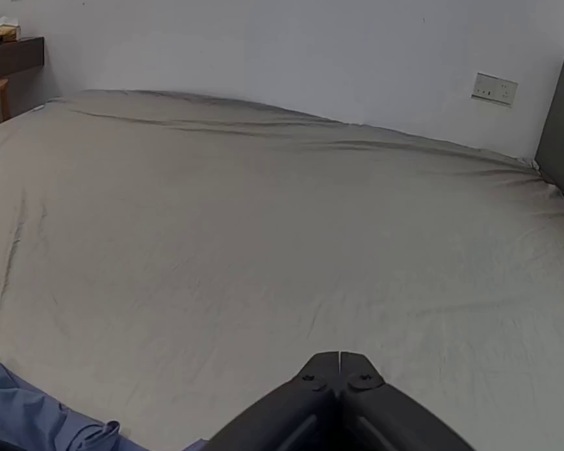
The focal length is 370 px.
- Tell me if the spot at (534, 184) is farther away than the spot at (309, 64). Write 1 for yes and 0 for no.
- 0
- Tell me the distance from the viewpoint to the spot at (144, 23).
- 130.0 cm
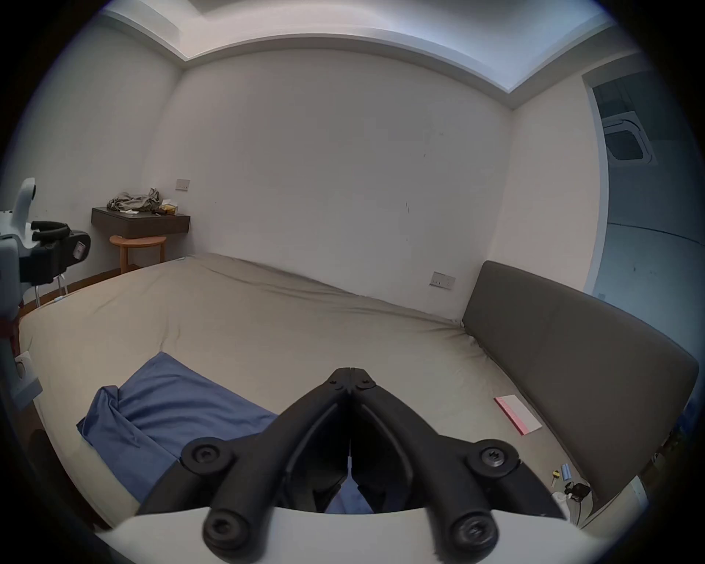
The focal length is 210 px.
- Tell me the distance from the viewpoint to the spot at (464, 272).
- 133.7 cm
